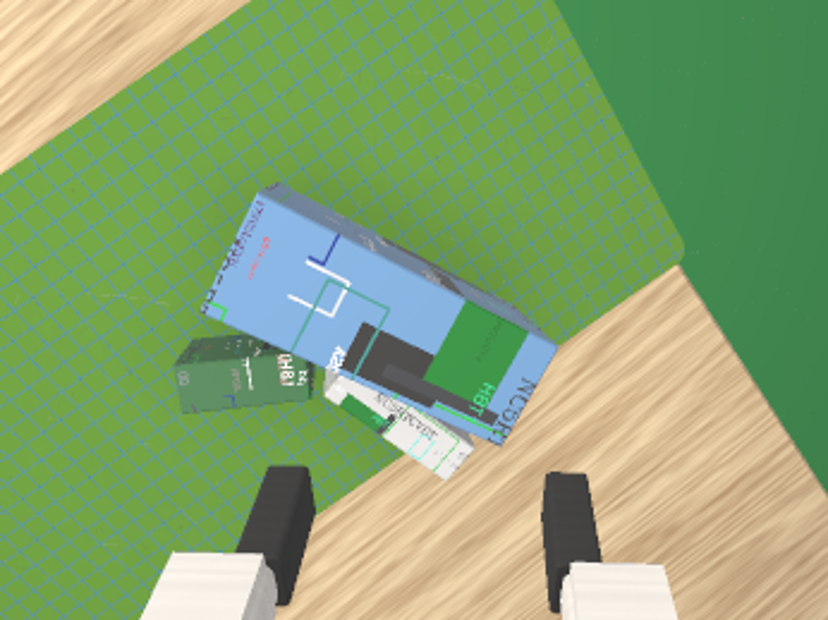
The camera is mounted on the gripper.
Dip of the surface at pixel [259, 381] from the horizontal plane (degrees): 0 deg
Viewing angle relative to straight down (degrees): 15 deg
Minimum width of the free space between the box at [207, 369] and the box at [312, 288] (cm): 0.7cm
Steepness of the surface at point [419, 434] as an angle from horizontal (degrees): 0 deg
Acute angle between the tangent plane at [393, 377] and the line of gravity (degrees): 90 deg
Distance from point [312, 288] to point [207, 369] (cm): 6.9cm
